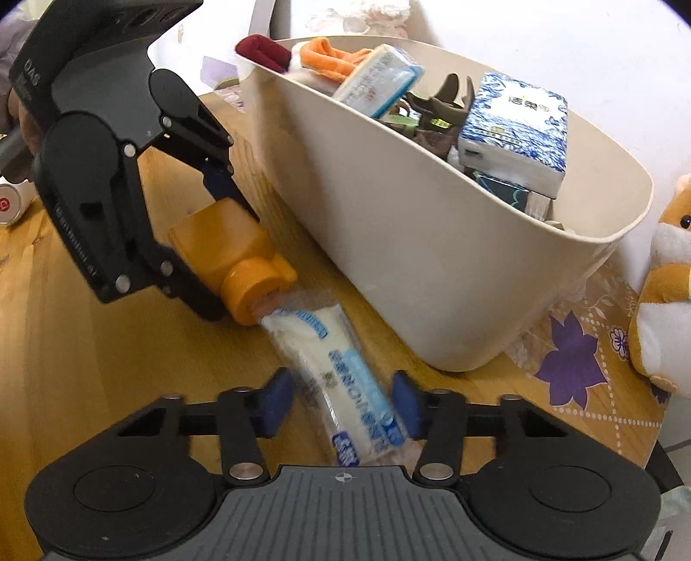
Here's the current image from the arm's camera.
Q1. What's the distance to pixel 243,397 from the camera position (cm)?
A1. 8.8 cm

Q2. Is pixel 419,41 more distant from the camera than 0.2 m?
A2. yes

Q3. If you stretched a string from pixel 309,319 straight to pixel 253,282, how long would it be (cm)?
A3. 3.1 cm

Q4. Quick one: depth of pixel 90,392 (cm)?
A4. 14.4 cm

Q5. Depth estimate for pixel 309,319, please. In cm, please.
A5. 14.7 cm

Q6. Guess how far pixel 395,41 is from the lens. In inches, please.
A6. 9.9 in

